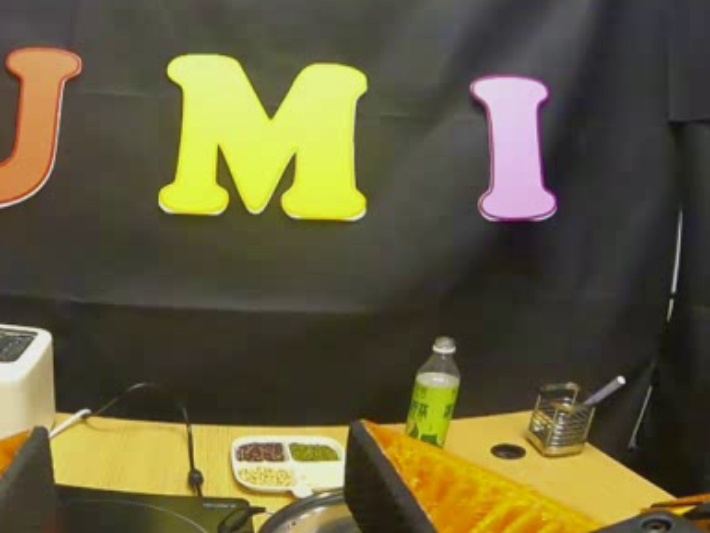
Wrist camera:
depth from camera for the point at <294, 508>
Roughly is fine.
The point at <294, 508> lies at roughly 51 centimetres from the camera.

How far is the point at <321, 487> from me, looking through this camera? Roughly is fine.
Looking through the camera, the point at <321, 487> is about 64 centimetres away.

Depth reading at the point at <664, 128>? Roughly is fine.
Measured from the camera, the point at <664, 128> is 109 centimetres away.

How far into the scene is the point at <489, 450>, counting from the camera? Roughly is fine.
In this image, the depth of the point at <489, 450> is roughly 79 centimetres.

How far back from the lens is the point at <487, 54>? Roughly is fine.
The depth at the point at <487, 54> is 99 centimetres.

